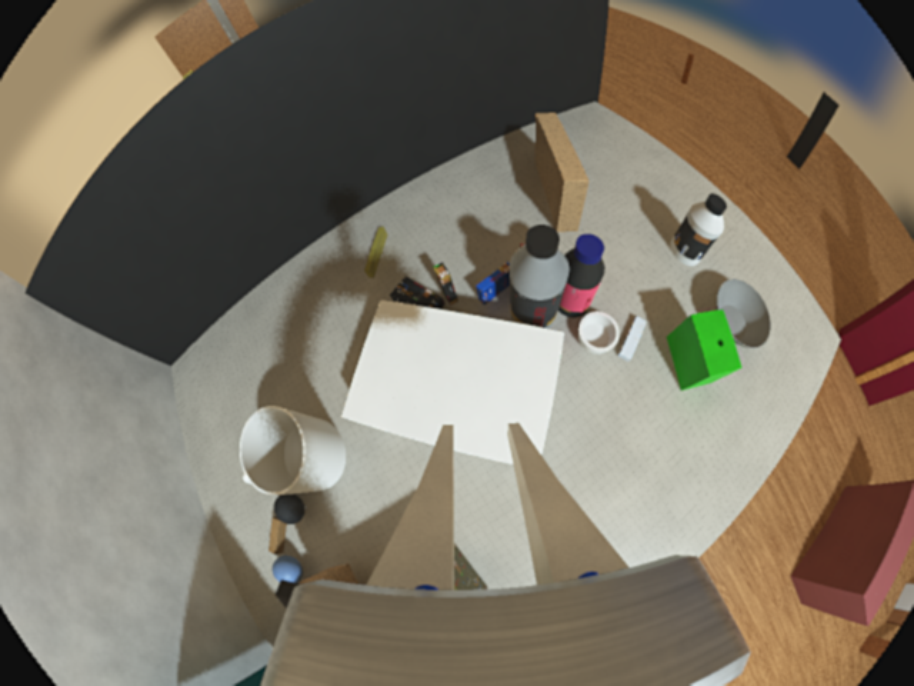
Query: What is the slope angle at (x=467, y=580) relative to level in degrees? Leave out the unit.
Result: 90
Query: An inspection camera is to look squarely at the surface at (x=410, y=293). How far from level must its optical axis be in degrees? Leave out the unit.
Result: 90
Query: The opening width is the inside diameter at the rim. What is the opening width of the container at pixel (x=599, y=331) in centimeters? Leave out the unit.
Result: 4.3
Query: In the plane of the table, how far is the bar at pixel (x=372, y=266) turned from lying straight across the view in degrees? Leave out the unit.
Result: 81
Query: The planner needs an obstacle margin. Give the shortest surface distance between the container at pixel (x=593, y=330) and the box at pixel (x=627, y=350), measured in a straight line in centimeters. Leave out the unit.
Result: 1.2
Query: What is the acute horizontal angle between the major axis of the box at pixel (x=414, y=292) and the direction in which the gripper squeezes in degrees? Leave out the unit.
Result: 38
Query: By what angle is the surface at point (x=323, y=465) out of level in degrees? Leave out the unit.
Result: 90
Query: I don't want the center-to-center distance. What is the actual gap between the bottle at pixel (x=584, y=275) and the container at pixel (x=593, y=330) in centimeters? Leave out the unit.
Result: 0.8
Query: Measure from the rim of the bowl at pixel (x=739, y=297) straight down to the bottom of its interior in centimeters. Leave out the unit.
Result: 3.5
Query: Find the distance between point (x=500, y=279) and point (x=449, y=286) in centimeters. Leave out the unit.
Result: 6.5
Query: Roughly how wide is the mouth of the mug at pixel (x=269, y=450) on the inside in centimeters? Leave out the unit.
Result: 9.4
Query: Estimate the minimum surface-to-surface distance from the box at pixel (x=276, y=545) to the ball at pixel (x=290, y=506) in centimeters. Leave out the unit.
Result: 0.6
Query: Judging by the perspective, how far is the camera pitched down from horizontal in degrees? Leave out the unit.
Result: 68
